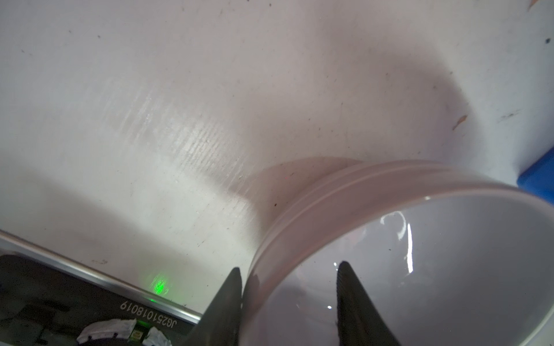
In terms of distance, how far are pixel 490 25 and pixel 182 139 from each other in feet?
0.595

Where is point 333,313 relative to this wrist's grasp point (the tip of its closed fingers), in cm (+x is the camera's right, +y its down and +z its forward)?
(4.3, 5.3, 5.6)

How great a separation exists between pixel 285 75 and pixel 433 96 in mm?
91

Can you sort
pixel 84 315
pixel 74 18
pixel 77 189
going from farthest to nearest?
1. pixel 84 315
2. pixel 77 189
3. pixel 74 18

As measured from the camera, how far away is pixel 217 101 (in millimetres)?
107

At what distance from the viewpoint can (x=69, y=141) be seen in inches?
4.21

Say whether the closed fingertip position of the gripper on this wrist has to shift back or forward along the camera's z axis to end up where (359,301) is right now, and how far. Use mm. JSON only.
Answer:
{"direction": "back", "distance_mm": 23}

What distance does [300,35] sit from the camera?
0.099 meters

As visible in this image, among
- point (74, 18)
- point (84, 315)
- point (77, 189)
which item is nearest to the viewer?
point (74, 18)

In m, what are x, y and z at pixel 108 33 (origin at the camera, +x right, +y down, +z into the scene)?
(-0.080, -0.060, 0.091)

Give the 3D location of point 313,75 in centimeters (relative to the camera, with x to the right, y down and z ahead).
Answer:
(1.9, -4.8, 10.7)

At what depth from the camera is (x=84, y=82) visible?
97 mm

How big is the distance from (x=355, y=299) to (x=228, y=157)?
9.2 centimetres

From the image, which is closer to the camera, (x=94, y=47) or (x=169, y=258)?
(x=94, y=47)

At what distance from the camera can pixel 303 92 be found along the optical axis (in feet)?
0.359

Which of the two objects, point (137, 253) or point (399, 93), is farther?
point (137, 253)

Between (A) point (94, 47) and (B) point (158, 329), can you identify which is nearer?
(A) point (94, 47)

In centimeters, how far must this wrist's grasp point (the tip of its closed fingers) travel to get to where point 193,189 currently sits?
7.3

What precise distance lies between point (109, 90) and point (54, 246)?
4.33 inches

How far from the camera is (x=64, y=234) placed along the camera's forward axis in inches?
5.00

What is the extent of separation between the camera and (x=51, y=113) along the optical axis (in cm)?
10.1

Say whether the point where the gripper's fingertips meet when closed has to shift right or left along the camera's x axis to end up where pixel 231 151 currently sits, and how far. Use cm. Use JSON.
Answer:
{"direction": "left", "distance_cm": 2.8}

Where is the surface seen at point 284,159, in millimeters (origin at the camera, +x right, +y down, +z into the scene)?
(4, -6, 123)

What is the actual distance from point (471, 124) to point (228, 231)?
0.176 m

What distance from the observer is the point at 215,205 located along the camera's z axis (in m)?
0.131

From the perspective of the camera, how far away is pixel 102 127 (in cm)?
10.6
